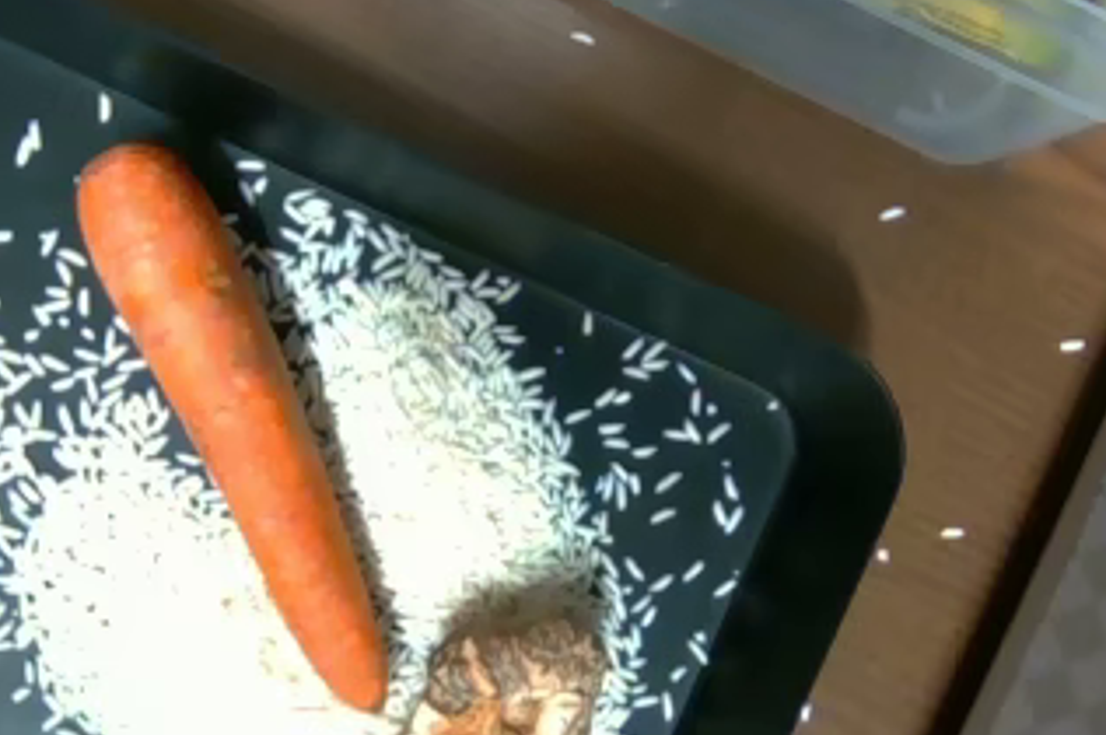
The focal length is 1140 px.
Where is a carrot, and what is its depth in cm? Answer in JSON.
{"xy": [155, 232], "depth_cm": 23.8}
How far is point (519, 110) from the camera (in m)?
0.28
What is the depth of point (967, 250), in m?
0.29
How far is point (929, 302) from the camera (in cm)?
28.6
